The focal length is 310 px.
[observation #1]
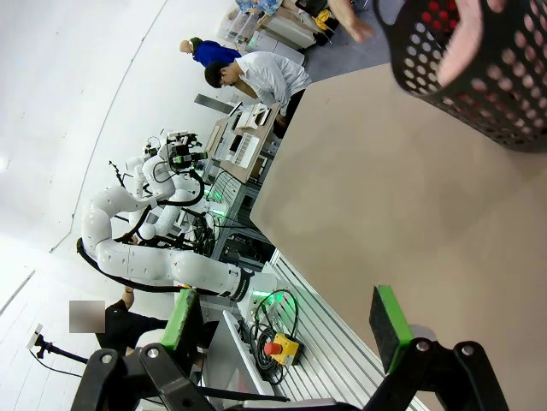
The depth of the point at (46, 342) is 49.3 cm.
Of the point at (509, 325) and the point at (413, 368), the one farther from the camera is the point at (509, 325).
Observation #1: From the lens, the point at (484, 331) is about 31.2 cm away.
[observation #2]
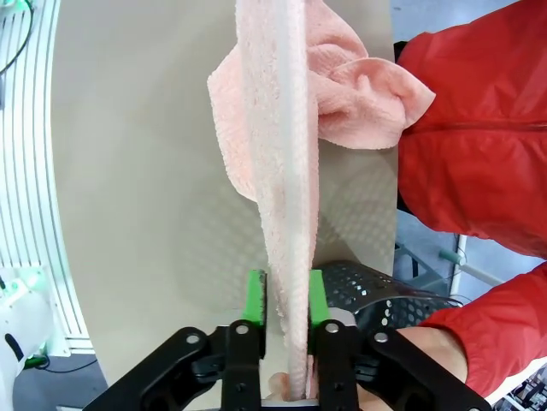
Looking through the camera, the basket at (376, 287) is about 37.3 cm away.
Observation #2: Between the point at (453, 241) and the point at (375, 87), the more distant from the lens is the point at (453, 241).
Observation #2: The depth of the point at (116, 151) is 43.0 cm.
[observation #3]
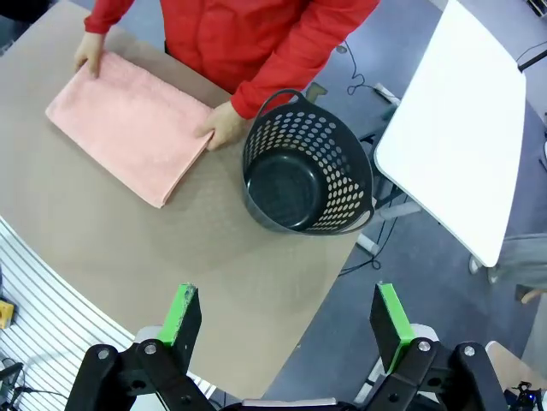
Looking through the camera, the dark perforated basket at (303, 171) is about 73.9 cm away.
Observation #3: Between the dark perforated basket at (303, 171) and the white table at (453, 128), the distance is 61.0 cm.
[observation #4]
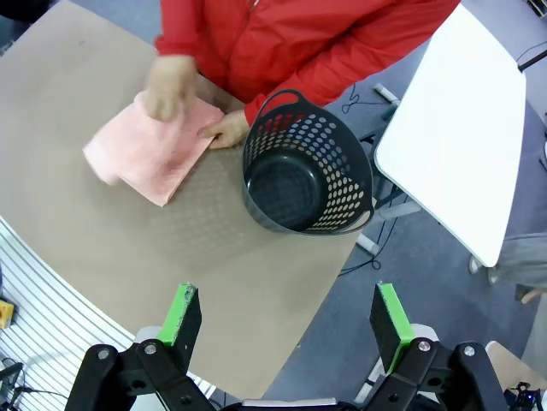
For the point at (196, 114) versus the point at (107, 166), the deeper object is the point at (196, 114).
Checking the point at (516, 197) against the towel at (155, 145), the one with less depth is the towel at (155, 145).
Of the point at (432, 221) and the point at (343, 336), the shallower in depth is the point at (343, 336).
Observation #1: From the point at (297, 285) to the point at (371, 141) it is 54.6 cm.
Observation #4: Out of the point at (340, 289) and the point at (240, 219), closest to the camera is the point at (240, 219).
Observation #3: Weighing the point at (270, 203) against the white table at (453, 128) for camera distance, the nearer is the point at (270, 203).
